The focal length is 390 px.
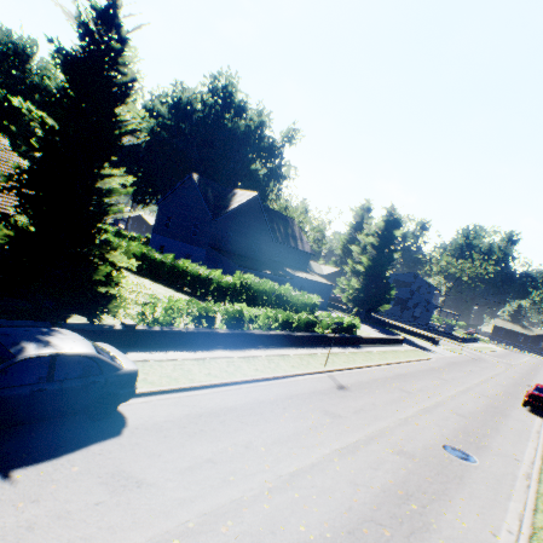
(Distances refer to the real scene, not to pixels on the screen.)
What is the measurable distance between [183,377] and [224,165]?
169 feet

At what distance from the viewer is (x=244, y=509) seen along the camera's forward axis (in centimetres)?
659

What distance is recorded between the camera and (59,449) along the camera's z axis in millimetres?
6901

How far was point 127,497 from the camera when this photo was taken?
6.09 meters

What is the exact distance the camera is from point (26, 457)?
6.41 metres

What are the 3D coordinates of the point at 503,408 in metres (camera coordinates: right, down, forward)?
(13.58, 8.04, 21.89)

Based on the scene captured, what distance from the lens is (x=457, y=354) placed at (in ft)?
142

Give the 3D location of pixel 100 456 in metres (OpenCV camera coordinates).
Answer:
(-3.26, 3.55, 7.02)

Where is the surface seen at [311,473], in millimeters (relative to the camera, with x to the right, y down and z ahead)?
(934, 4719, 8530)

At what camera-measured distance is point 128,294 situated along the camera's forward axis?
77.3 feet

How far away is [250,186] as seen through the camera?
2208 inches

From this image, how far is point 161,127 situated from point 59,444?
175ft

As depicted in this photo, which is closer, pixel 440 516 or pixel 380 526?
pixel 380 526

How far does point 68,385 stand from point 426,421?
1333 centimetres

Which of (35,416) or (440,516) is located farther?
(440,516)

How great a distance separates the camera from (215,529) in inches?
233

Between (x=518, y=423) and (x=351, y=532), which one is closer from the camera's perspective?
(x=351, y=532)

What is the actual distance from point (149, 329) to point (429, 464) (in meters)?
10.4

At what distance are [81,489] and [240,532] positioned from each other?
2.72 meters

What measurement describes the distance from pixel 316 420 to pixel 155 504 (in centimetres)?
676

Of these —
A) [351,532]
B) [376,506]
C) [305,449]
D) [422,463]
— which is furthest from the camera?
[422,463]

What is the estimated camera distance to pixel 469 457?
1241 cm

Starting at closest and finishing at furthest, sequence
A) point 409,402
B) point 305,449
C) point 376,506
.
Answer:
point 376,506
point 305,449
point 409,402
